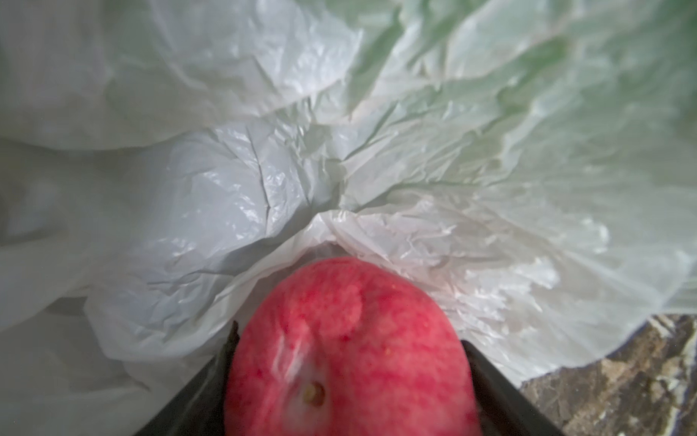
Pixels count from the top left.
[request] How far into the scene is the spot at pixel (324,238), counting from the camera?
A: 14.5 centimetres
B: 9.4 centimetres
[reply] B
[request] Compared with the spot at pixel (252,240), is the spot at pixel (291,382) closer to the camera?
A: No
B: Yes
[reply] B
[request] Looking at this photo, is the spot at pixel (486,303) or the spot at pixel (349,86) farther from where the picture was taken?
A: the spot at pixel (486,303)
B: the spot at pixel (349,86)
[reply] A
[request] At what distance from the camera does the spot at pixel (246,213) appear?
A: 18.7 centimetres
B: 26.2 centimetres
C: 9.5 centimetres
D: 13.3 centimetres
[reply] C
